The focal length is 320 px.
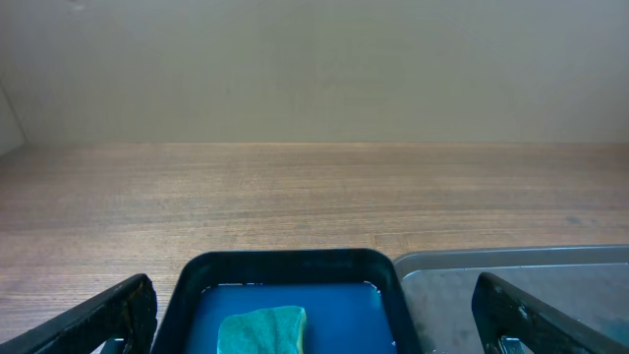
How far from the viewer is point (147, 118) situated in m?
0.593

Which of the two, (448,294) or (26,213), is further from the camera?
(26,213)

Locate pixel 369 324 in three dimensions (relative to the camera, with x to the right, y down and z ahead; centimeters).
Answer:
(4.6, 12.5, 27.2)

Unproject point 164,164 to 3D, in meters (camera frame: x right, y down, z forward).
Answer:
(-0.255, -0.022, 0.538)

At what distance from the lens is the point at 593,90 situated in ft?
1.921

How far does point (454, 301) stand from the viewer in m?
0.297

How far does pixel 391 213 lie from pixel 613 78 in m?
0.521

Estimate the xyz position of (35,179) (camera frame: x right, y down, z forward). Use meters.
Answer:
(-0.436, 0.003, 0.491)

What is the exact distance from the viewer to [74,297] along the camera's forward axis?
299mm

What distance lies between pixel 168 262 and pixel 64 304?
93 mm

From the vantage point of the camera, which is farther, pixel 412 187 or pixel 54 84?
pixel 54 84

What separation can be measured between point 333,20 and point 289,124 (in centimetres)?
19.6

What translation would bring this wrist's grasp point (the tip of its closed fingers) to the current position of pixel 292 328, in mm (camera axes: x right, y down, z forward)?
(-16, 80, 143)

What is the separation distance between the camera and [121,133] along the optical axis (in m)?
0.607

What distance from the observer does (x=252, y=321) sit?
242mm

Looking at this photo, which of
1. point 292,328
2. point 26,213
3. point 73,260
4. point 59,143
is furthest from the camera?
point 59,143

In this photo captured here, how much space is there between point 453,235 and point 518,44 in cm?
38.2

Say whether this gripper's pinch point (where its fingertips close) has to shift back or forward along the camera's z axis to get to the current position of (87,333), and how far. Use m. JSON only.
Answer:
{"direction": "back", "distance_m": 0.027}

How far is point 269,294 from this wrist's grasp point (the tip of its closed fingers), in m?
0.220

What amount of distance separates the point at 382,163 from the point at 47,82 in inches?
23.81

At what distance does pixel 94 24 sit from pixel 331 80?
1.303ft

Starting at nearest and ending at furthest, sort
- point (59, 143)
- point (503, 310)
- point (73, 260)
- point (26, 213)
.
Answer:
1. point (503, 310)
2. point (73, 260)
3. point (26, 213)
4. point (59, 143)

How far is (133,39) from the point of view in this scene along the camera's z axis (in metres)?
0.524

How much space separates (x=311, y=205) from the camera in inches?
17.29

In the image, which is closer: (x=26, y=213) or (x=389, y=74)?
(x=26, y=213)

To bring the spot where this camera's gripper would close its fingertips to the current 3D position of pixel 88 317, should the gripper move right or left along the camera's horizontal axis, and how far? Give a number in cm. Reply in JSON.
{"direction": "left", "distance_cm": 4.8}

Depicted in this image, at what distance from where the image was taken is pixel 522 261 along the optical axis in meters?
0.341
